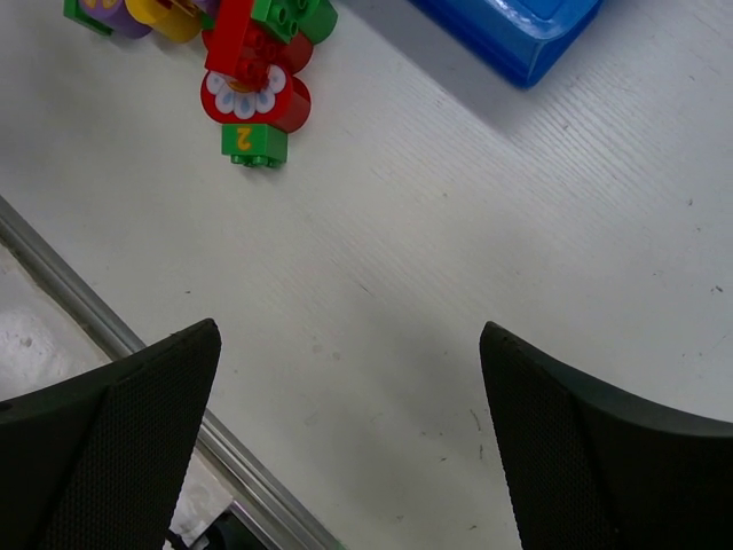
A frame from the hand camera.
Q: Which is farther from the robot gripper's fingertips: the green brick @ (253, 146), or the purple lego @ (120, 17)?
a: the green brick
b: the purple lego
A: b
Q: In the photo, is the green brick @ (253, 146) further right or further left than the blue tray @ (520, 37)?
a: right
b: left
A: b
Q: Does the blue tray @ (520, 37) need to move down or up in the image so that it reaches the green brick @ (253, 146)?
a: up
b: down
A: b
